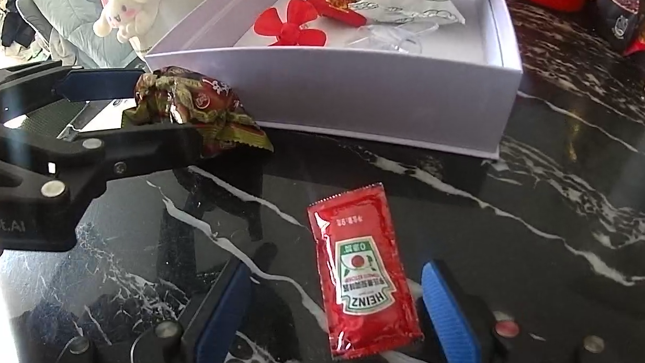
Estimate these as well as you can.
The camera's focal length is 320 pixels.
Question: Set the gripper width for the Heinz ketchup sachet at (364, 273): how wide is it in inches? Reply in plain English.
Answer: About 1.5 inches across.

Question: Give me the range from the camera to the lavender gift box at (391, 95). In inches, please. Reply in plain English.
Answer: It's about 6.0 inches away.

